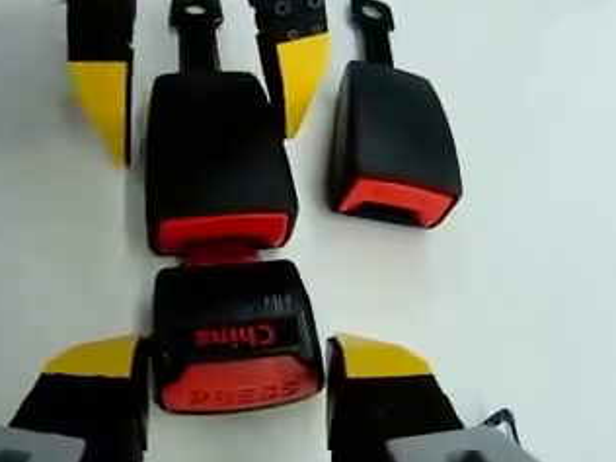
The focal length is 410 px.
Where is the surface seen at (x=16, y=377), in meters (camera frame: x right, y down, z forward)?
(-0.098, 0.057, 0.113)

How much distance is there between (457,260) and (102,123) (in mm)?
163

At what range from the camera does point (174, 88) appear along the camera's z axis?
148 mm

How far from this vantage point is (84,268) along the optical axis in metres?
0.14

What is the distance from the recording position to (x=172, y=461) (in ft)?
0.39

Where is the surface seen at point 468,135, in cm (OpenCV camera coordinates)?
(9.6, -5.1, 22.5)

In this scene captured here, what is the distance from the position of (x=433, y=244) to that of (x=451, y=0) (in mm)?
221

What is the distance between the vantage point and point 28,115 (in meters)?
0.15

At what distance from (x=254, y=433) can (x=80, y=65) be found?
0.14 metres

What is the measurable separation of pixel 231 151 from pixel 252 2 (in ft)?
0.18

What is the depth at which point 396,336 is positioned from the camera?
16.1cm

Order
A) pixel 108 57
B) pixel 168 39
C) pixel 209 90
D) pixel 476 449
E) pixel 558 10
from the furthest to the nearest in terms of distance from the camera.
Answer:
pixel 558 10 → pixel 168 39 → pixel 209 90 → pixel 108 57 → pixel 476 449

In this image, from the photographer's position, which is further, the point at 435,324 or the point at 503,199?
the point at 503,199

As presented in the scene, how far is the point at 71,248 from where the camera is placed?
0.14 meters

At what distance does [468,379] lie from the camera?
0.16 metres

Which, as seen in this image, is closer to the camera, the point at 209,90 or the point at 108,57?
the point at 108,57

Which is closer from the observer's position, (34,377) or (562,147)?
(34,377)

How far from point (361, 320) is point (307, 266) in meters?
0.03

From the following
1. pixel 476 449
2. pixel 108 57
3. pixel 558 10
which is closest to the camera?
pixel 476 449

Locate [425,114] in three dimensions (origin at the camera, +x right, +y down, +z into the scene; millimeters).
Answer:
(54, -50, 174)

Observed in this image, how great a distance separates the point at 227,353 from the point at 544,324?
16.3cm

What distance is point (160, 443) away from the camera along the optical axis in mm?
121

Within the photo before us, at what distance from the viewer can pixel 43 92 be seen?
0.16 metres
